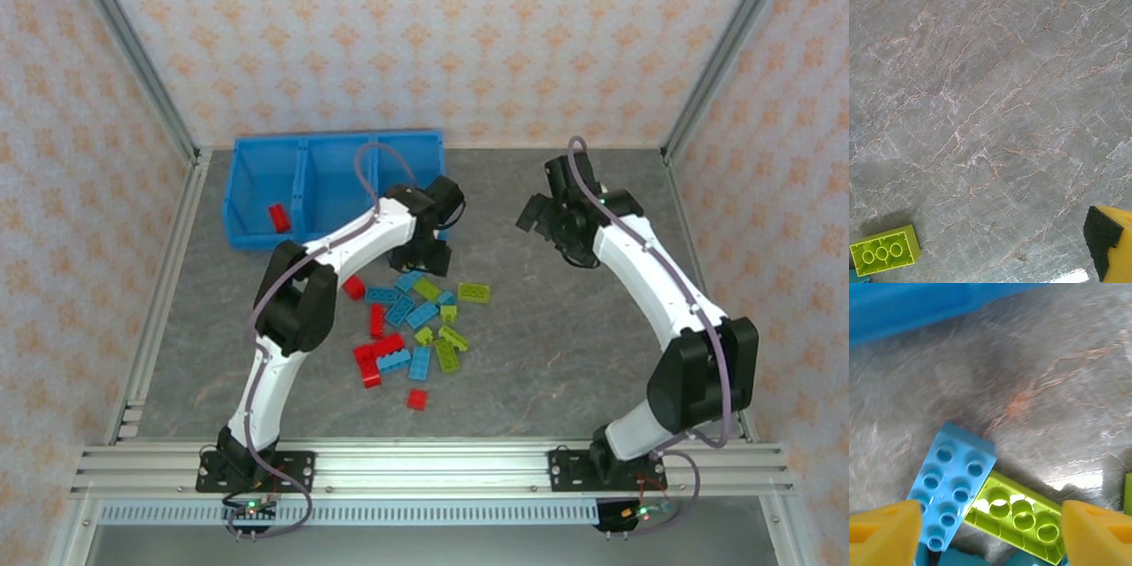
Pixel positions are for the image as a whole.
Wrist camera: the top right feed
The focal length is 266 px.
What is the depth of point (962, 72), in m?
0.27
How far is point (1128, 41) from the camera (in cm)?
23.5
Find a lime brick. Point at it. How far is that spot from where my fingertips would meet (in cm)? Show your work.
Where the fingertips would meet: at (954, 217), depth ≈ 9.3 cm
Lime brick: at (884, 248), depth ≈ 25.9 cm
Ahead = object depth - fingertip depth = 25.9 - 9.3 = 16.6 cm
Right of the fingertips ≈ -6.8 cm
Down from the fingertips ≈ 9.3 cm
Distance = √(ahead² + right² + down²) = √(16.6² + (-6.8)² + 9.3²) = 20.2 cm
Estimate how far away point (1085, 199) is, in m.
0.24
